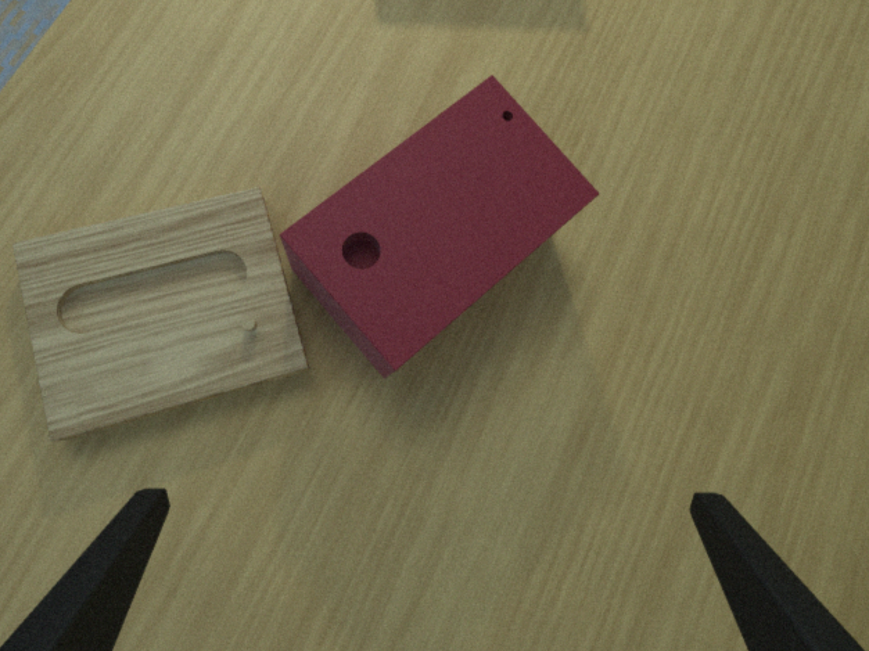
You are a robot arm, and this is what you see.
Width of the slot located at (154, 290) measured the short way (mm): 28
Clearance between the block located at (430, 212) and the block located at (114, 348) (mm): 5
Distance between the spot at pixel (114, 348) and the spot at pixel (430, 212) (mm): 190
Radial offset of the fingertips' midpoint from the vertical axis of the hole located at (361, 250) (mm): 95
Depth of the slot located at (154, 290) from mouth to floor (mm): 6
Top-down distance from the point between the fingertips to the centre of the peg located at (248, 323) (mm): 94
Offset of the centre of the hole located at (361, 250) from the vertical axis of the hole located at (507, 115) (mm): 112
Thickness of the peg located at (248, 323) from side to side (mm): 7
